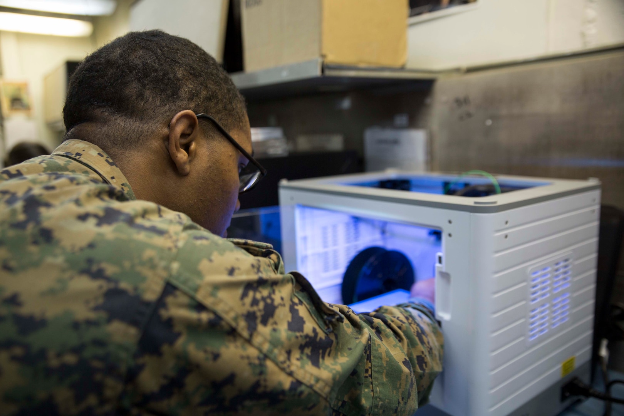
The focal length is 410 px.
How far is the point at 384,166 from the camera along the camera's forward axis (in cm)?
158

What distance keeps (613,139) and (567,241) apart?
1.35ft

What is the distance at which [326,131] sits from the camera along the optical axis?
1786 millimetres

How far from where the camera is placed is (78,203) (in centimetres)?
39

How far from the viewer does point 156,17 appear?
5.33ft

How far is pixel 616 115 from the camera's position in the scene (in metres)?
1.02

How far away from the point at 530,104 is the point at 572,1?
273 mm

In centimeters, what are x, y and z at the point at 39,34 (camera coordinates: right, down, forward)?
(-221, -140, 332)

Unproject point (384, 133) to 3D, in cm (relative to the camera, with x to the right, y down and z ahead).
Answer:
(28, -29, 157)

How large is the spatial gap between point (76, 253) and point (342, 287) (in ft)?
2.52

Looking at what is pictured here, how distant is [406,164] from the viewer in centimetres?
150

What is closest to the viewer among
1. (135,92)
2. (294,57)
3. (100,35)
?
(135,92)

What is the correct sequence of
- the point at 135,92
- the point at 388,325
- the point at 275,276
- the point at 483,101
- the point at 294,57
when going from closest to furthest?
the point at 275,276 → the point at 135,92 → the point at 388,325 → the point at 294,57 → the point at 483,101

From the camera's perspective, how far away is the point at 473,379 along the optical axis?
0.68 metres

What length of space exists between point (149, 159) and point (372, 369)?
0.41m

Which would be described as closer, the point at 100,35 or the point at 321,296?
the point at 321,296

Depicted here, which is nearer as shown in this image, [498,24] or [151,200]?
[151,200]

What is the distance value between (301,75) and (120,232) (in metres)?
0.79

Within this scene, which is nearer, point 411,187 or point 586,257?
point 586,257

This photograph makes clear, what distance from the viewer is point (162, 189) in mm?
566

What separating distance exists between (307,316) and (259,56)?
3.03 feet

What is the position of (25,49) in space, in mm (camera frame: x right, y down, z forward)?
(-2382, -1315, 3406)

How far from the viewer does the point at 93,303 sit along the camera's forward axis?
13.3 inches
